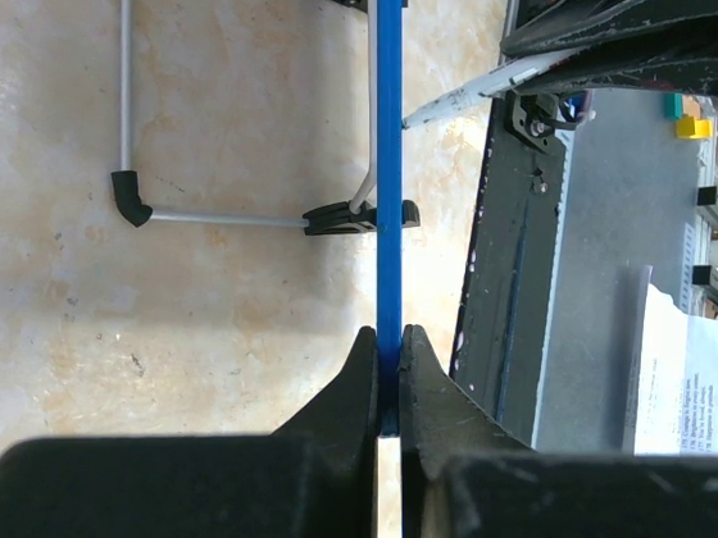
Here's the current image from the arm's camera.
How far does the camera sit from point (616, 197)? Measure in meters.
0.611 m.
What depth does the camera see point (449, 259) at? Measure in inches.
16.4 in.
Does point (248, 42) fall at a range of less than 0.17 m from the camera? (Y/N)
N.
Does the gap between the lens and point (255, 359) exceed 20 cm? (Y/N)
Y.
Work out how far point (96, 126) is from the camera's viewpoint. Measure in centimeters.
25.3 cm.
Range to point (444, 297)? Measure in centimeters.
41.2 cm.
